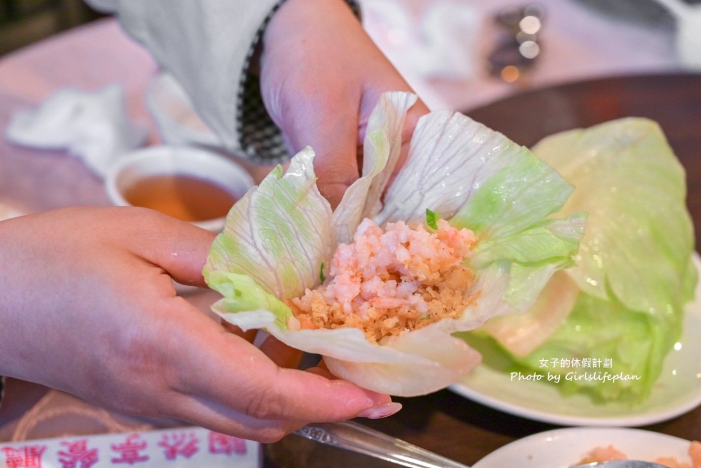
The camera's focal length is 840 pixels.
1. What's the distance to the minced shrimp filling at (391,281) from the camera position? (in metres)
0.343 m
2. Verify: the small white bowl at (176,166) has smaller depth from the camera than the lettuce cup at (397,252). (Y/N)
N
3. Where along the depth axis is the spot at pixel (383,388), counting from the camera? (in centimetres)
32.8 cm
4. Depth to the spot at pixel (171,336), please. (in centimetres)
29.9 cm
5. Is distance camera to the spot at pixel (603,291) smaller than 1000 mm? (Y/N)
Y
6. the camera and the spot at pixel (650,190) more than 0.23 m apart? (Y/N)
Y
